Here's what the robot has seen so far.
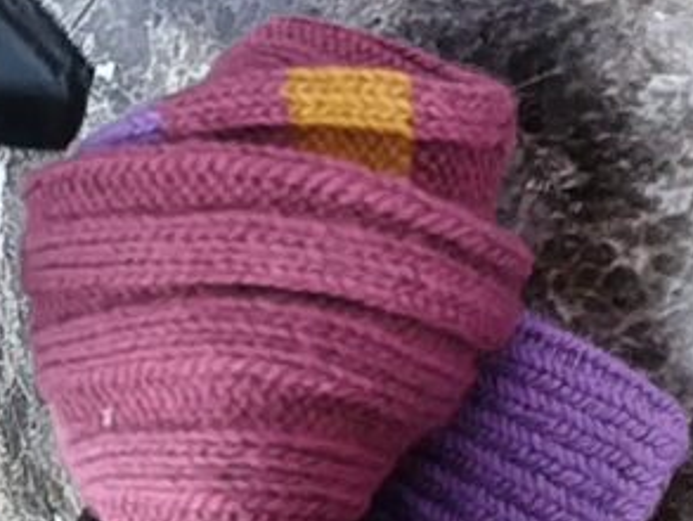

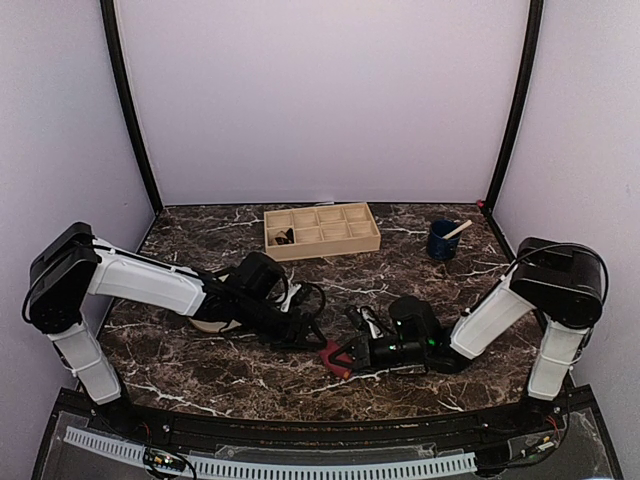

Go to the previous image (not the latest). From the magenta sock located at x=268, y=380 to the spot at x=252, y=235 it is 0.4 in.
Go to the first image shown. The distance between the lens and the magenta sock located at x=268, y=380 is 2.4 in.
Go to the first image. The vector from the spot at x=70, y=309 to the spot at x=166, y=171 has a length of 0.6 in.
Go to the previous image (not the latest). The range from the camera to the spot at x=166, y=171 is 2.6 in.
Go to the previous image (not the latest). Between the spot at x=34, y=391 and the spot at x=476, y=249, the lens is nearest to the spot at x=476, y=249.
